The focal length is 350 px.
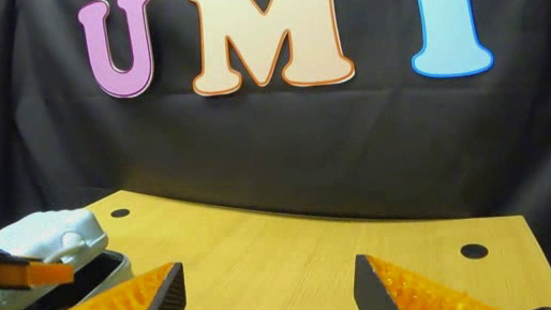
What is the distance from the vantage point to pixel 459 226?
631 millimetres

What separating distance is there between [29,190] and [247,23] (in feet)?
3.188

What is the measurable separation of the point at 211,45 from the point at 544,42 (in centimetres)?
73.8

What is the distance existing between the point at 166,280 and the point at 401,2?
0.679 m

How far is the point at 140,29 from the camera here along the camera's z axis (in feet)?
2.361

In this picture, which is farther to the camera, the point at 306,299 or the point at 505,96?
the point at 505,96

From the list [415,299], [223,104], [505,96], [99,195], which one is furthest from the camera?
[99,195]

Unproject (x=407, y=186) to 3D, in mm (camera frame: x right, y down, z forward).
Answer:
(276, 79, 681)

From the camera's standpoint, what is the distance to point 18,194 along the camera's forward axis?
3.101 ft

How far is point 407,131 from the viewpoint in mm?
652

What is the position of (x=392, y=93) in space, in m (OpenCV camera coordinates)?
(0.233, -0.132, 0.641)

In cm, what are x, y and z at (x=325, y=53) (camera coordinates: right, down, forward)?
(10.2, -22.9, 65.5)

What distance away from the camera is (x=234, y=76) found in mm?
717

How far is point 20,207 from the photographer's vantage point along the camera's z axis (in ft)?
3.159

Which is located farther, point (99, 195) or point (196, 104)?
point (99, 195)

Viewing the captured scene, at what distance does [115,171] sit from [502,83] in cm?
98.3

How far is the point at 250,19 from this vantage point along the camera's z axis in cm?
67.8

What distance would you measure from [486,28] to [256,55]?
0.491 m

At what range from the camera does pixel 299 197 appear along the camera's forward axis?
75.7cm

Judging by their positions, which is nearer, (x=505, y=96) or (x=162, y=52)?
(x=505, y=96)

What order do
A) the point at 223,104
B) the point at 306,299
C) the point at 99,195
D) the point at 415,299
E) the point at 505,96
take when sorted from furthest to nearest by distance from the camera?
the point at 99,195 → the point at 223,104 → the point at 505,96 → the point at 306,299 → the point at 415,299

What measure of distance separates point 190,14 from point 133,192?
1.862 feet

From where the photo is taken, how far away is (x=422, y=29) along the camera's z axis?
59.3 centimetres
